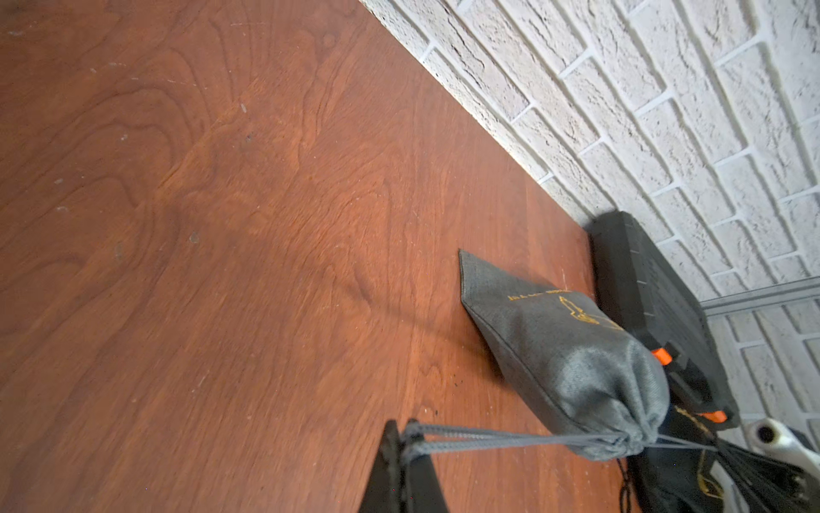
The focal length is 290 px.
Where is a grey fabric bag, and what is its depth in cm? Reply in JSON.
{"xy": [587, 378], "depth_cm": 22.2}
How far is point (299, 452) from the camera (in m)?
0.179
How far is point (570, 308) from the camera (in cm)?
28.0
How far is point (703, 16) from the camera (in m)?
0.376
